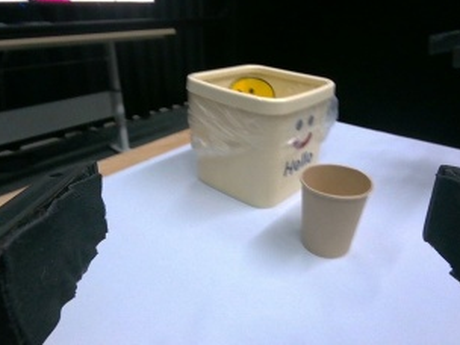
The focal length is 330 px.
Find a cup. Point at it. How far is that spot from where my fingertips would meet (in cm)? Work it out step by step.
Where the fingertips would meet: pixel (262, 182), depth ≈ 11.2 cm
Cup: pixel (336, 186), depth ≈ 37.3 cm
Ahead = object depth - fingertip depth = 37.3 - 11.2 = 26.1 cm
Right of the fingertips ≈ 10.9 cm
Down from the fingertips ≈ 2.1 cm
Straight-line distance = √(ahead² + right² + down²) = √(26.1² + 10.9² + 2.1²) = 28.4 cm
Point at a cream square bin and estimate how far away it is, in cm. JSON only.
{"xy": [257, 135], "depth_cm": 38.4}
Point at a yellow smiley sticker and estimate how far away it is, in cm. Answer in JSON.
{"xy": [251, 85], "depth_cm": 53.7}
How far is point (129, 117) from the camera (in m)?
2.566
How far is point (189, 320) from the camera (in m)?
0.274
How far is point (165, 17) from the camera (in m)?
2.542
